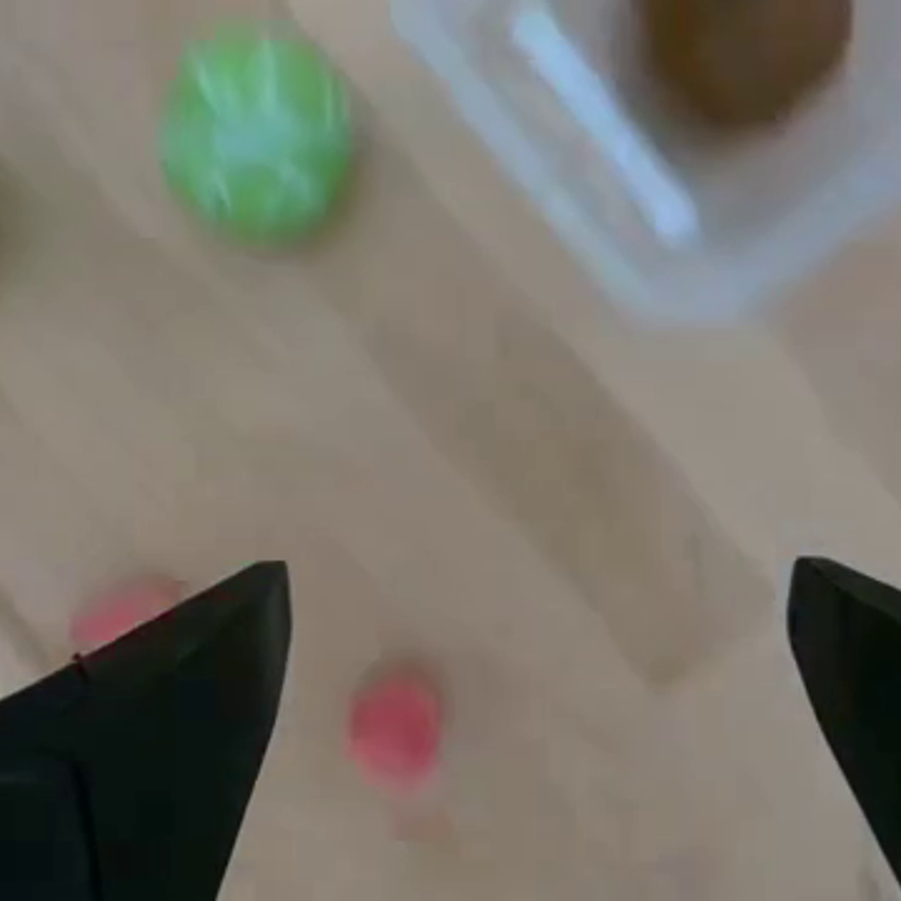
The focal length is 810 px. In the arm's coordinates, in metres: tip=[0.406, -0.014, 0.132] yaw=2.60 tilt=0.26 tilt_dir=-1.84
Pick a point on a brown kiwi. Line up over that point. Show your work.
Brown kiwi: at (742, 53)
Where the gripper would land: (529, 468)
Error right in the picture ≈ 0.049 m
Error up in the picture ≈ 0.103 m
Picture right, in the arm's axes = (cos(yaw), sin(yaw)) = (cos(2.60), sin(2.60)) = (-0.857, 0.516)
Picture up, in the arm's axes = (-sin(yaw), cos(yaw)) = (-0.516, -0.857)
Move = error right × picture right + error up × picture up = 0.049 × (-0.857, 0.516) + 0.103 × (-0.516, -0.857) = (-0.095, -0.063) m
Goal = tip + move = (0.406, -0.014) + (-0.095, -0.063) = (0.311, -0.077) m
Length of the move = √((-0.095)² + (-0.063)²) = 0.114 m
Lined up before the move (within 0.02 m)? 0.114 ≥ 0.02, so no
